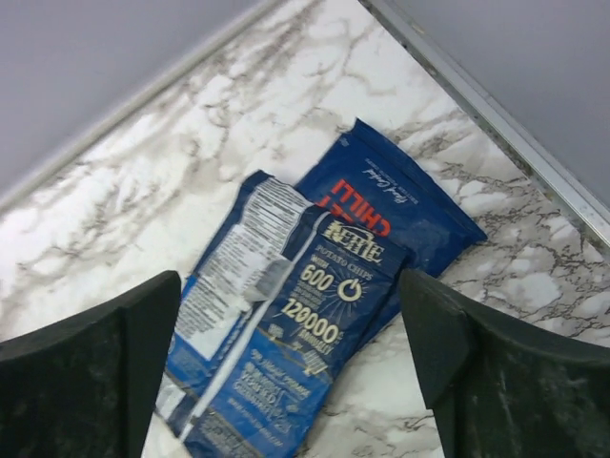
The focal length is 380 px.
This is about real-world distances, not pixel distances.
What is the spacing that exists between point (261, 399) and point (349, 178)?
6.57 inches

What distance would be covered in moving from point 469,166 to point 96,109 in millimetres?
417

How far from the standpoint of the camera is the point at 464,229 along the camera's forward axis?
246 mm

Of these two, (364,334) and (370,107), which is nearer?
(364,334)

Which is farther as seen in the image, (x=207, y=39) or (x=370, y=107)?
(x=207, y=39)

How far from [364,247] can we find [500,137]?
0.13m

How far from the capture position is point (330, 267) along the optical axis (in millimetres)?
257

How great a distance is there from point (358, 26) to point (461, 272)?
0.816 ft

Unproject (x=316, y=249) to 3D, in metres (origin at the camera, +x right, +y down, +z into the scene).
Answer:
(0.007, 0.013, 0.266)

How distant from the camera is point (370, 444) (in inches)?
9.56

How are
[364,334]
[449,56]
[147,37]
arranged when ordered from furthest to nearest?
1. [147,37]
2. [449,56]
3. [364,334]

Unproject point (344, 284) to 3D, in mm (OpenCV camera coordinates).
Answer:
(25, 36, 250)

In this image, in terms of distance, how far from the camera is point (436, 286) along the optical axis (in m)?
0.12

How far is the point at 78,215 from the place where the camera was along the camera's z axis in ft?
1.33

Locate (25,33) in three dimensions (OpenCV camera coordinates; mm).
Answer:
(-267, -187, 352)

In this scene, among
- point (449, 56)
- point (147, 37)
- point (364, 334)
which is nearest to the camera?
point (364, 334)

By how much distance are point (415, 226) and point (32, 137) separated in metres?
0.45

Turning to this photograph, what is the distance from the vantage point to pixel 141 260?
35.6cm

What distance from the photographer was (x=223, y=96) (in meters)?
0.39

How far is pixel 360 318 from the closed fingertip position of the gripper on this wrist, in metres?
0.11

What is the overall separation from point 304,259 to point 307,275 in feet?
0.04

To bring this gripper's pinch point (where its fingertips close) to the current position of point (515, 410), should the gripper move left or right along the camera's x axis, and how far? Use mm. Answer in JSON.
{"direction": "right", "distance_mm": 46}

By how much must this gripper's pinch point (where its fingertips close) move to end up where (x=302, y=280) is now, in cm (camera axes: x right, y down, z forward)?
(0.4, 1.6, 11.3)

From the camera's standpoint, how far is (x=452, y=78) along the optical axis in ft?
1.00

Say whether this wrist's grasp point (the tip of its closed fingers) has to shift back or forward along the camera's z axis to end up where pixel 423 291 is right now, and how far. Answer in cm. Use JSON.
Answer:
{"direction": "back", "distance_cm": 2.7}

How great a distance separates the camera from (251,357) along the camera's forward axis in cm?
26.0
